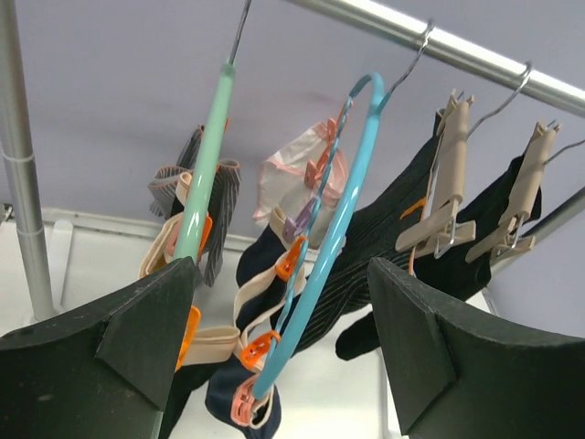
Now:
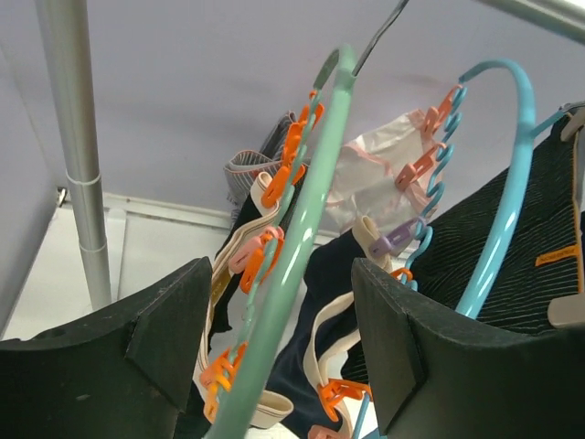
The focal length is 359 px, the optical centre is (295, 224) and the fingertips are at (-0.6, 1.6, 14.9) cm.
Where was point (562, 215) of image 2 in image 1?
[423, 182]
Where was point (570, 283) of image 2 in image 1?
[416, 219]
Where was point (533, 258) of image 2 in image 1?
[402, 216]
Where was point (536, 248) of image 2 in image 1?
[405, 209]
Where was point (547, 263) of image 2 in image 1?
[406, 215]
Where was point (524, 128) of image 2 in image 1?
[372, 108]
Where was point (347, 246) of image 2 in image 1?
[268, 238]
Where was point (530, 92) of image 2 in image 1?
[378, 89]
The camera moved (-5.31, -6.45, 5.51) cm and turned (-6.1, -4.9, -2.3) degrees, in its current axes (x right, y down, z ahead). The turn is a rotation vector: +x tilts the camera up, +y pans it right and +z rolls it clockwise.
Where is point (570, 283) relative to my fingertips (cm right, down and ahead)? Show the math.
Same point in image 1: (416, 219)
Lens distortion: small
Without the rotation = (416, 219) rotated by (6.1, 4.9, 2.3) degrees = (453, 185)
Parallax in x = 453 - 570 = -117 px
Pixels from centre = 453 - 295 = 158 px
Depth = (focal length × move right - pixels from centre × move ahead) / parallax = (359 × (-5.31) - 158 × 5.51) / (-117) = (-1906.29 - 870.58) / (-117) = -2776.87 / (-117) = 23.7 cm
Right of the camera ≈ 18.5 cm
Down from the camera ≈ 3.9 cm
From the fingertips = (right, down, depth) - fingertips = (18.5, 3.9, 23.7) - (-0.6, 1.6, 14.9) = (19.1, 2.3, 8.8) cm
Between the fingers? no
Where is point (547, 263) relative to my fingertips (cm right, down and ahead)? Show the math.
Same point in image 1: (406, 215)
Lens distortion: small
Without the rotation = (406, 215) rotated by (6.1, 4.9, 2.3) degrees = (443, 181)
Parallax in x = 443 - 547 = -104 px
Pixels from centre = 443 - 295 = 148 px
Depth = (focal length × move right - pixels from centre × move ahead) / parallax = (359 × (-5.31) - 148 × 5.51) / (-104) = (-1906.29 - 815.48) / (-104) = -2721.77 / (-104) = 26.2 cm
Right of the camera ≈ 18.7 cm
Down from the camera ≈ 2.9 cm
From the fingertips = (right, down, depth) - fingertips = (18.7, 2.9, 26.2) - (-0.6, 1.6, 14.9) = (19.3, 1.3, 11.3) cm
Between the fingers? no
